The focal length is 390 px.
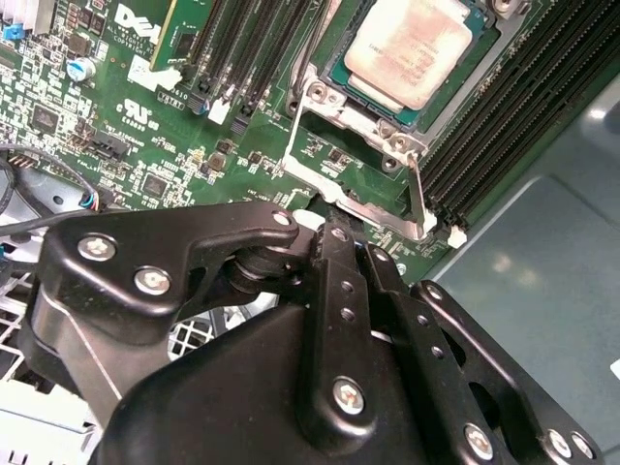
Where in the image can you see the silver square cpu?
(409, 46)

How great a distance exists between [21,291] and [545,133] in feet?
0.95

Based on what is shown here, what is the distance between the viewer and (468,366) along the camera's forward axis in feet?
0.33

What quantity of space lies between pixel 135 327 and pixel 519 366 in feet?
0.31

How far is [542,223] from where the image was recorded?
177mm

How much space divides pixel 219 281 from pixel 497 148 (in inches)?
6.00

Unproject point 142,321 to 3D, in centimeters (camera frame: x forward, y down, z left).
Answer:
(6.5, 1.5, 2.8)

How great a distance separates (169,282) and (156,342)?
11mm

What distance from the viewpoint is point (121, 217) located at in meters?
0.08

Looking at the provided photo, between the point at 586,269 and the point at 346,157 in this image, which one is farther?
the point at 346,157

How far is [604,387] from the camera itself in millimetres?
125

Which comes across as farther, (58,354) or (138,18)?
(138,18)

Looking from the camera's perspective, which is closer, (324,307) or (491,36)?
(324,307)

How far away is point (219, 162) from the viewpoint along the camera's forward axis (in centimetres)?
19.5

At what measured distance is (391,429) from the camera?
68mm

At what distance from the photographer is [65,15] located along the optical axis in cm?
16.1

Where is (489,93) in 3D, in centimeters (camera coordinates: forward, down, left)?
(17.5, -6.3, -8.3)

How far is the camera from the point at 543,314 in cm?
15.7

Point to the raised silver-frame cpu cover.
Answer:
(417, 194)
